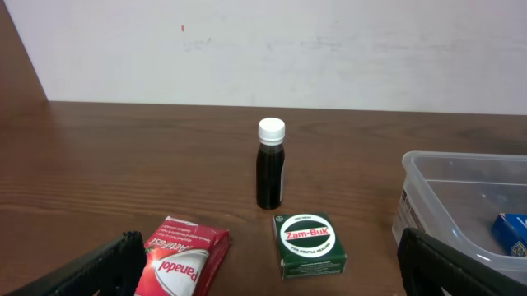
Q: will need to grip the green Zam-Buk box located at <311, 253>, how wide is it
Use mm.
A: 63 millimetres
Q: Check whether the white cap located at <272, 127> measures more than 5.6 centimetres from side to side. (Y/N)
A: N
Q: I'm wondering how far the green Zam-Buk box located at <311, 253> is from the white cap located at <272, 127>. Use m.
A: 0.135 metres
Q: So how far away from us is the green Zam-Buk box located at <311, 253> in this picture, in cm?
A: 25.8 centimetres
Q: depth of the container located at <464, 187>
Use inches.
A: 11.2 inches
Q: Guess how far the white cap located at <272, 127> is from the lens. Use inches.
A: 11.4 inches
